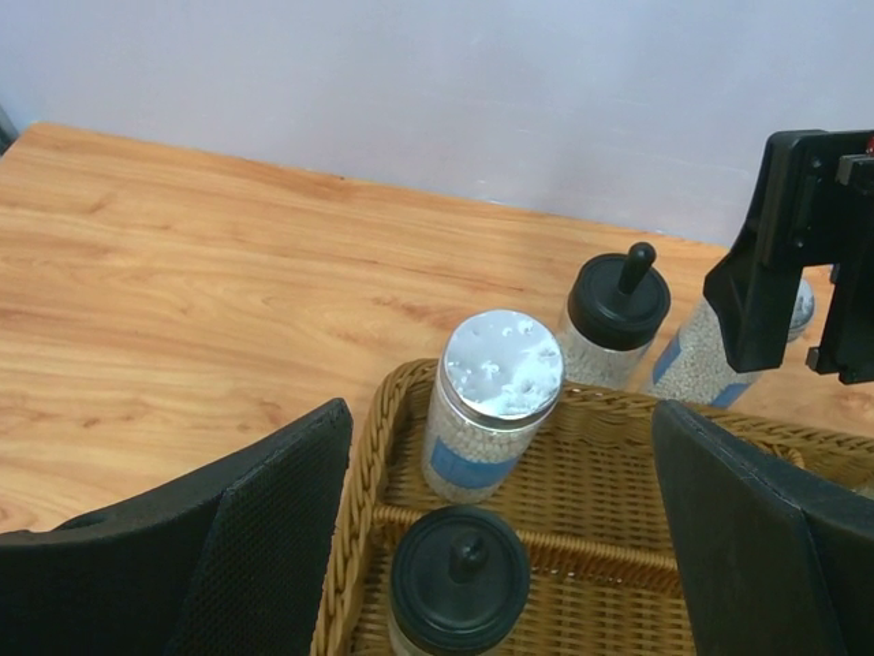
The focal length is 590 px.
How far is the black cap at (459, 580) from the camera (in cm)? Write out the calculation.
True size: about 6.0 cm
Opposite edges: (391, 580), (529, 580)
Apparent size = 529 - 391 = 138 px
Distance from the camera = focal length * true size / apparent size = 590 * 6.0 / 138 = 25.7 cm
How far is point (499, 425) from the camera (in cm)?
26.3
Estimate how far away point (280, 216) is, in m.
0.504
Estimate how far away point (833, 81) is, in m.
0.424
